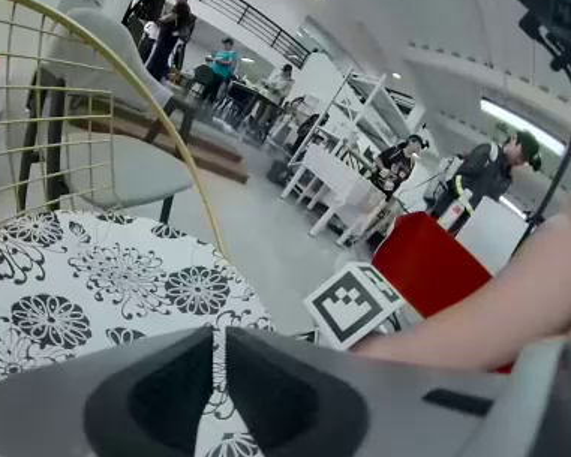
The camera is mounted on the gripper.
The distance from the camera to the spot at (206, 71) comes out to 3.81 m.
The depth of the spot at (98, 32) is 0.38 m.
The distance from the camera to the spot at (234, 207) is 1.81 m.
